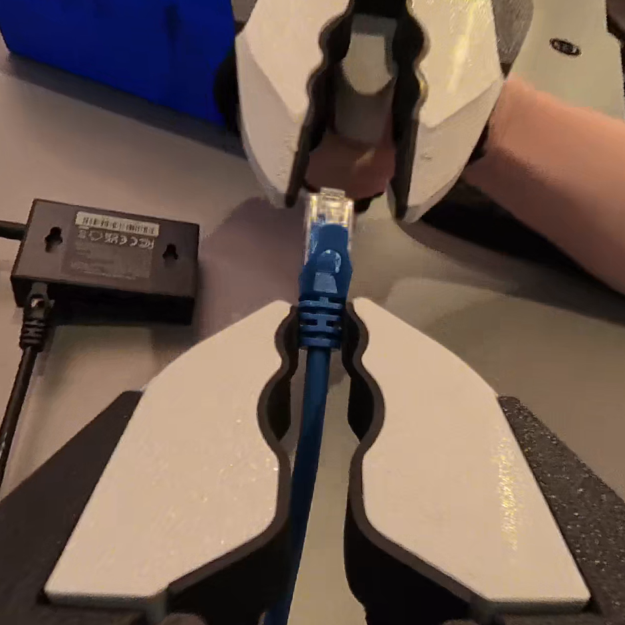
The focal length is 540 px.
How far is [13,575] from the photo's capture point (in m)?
0.064

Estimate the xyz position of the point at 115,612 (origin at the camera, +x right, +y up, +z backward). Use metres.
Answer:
(-0.022, -0.035, -0.061)

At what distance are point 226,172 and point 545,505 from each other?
33.2cm

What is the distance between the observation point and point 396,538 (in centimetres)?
6.9

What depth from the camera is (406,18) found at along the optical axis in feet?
0.542

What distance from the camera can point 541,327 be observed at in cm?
33.0

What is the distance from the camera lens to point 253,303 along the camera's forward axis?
0.305 m

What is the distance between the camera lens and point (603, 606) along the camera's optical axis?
2.38 inches

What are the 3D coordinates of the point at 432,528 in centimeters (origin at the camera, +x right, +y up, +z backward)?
(1.6, -2.9, -7.0)

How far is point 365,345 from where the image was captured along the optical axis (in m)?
0.109

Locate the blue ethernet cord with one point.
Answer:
[313,400]

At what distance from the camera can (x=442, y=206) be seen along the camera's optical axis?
14.14 inches
